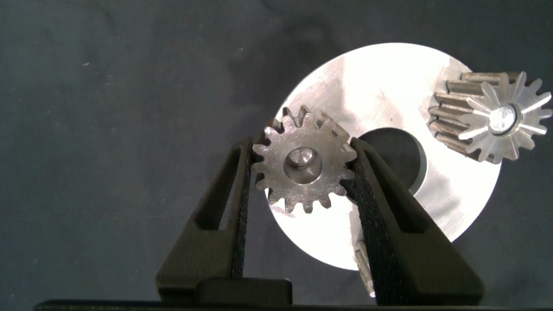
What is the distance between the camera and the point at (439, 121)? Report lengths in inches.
The camera is 5.8 in from the point at (439, 121).
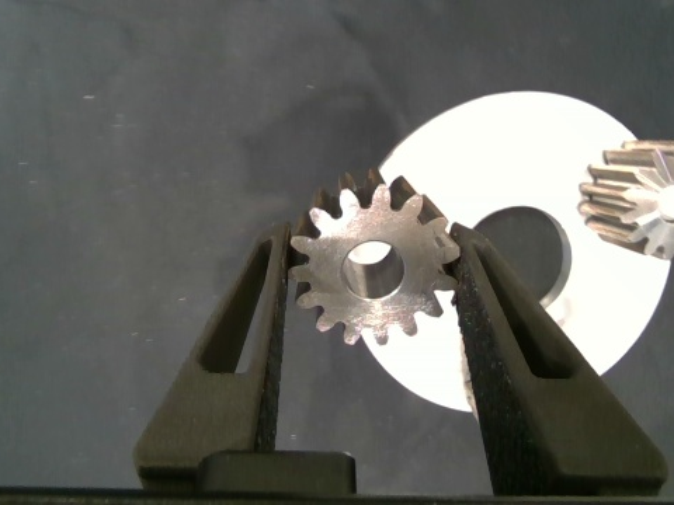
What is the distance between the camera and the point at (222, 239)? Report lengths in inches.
The camera is 7.2 in from the point at (222, 239).
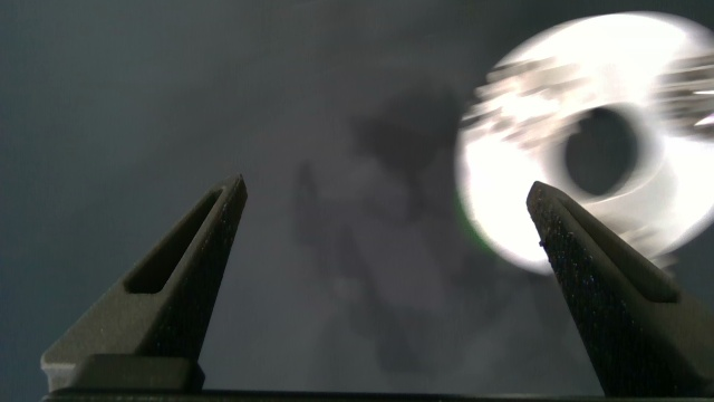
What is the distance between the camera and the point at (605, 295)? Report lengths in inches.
The camera is 3.3 in from the point at (605, 295).
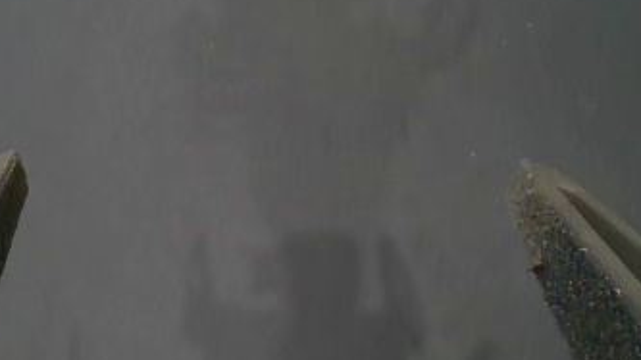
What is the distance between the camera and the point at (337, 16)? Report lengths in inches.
The camera is 14.4 in from the point at (337, 16).
